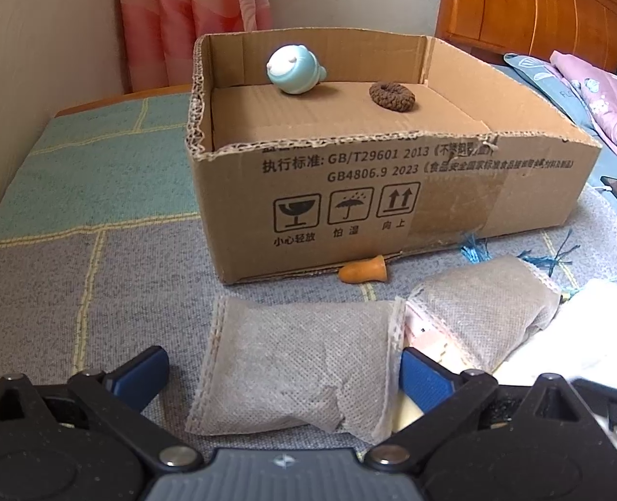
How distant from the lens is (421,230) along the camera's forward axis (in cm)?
18.4

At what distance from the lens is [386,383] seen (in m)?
0.132

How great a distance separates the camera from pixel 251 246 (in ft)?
0.523

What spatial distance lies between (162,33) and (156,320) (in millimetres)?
681

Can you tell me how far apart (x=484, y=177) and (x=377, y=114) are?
0.160 metres

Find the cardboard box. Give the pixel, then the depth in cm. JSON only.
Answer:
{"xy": [385, 197], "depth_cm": 15.9}

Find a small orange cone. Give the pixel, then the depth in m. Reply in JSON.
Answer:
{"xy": [363, 270], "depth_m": 0.180}

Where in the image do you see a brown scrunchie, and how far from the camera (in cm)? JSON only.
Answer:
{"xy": [392, 95], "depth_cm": 30.3}

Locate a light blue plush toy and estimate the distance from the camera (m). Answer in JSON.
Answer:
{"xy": [293, 70], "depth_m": 0.286}

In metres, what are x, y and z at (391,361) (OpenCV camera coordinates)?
(0.034, 0.044, 0.137)

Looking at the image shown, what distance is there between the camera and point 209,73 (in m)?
0.290

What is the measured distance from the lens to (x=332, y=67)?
343 millimetres

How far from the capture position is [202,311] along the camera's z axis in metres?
0.166

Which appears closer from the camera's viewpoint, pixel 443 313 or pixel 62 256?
pixel 443 313

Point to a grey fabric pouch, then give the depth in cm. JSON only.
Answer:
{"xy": [298, 370], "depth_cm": 13.4}

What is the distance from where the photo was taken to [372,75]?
0.359m

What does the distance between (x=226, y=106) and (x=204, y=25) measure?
486 mm

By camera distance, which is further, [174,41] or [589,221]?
[174,41]

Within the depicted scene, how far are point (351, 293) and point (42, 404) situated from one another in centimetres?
14.6

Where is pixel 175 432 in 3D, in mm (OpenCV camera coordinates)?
(-53, 74, 126)

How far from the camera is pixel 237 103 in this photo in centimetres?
29.6
